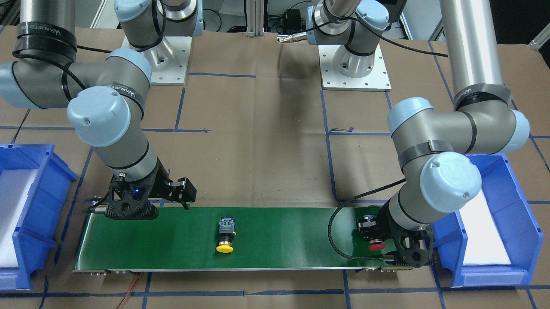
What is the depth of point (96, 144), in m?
0.422
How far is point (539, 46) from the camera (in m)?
1.219
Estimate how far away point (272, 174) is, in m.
0.900
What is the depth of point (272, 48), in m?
1.152
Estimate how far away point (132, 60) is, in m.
0.499
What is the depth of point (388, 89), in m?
1.087
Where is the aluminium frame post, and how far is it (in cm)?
(255, 9), 108.8 cm
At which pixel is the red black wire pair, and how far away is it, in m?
(137, 275), 0.734 m
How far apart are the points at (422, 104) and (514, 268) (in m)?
0.580
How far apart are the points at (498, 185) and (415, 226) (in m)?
0.493
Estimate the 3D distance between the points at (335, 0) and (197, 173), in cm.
60.6
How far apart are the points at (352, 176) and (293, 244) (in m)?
0.303
